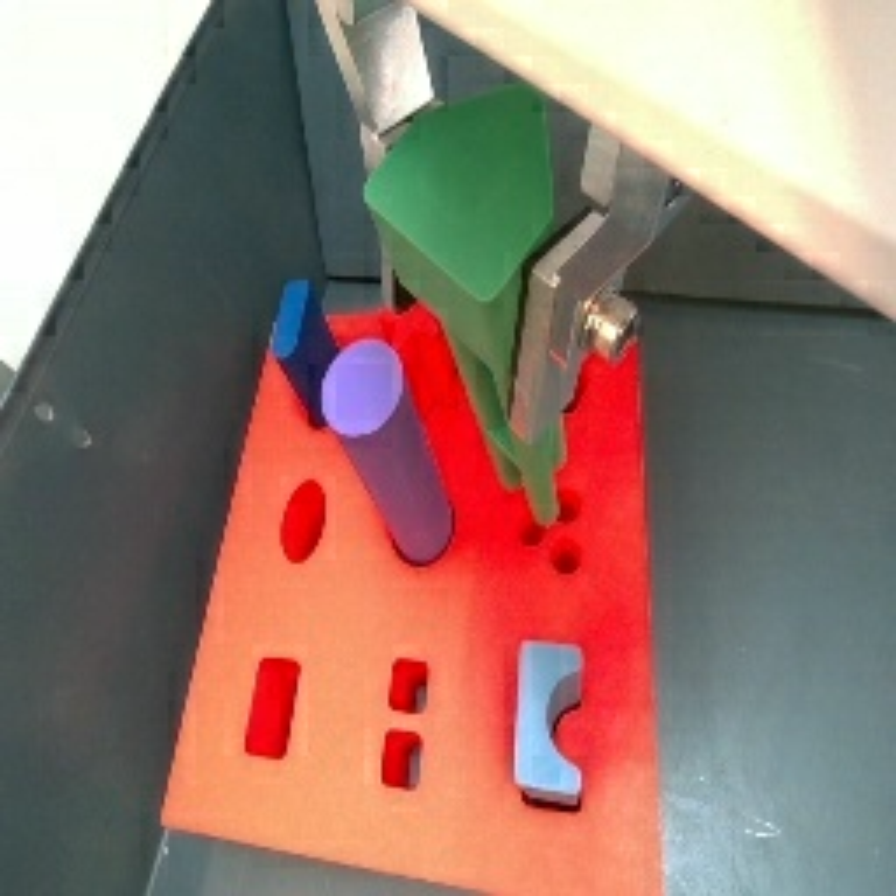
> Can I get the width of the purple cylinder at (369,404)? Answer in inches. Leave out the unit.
1.2
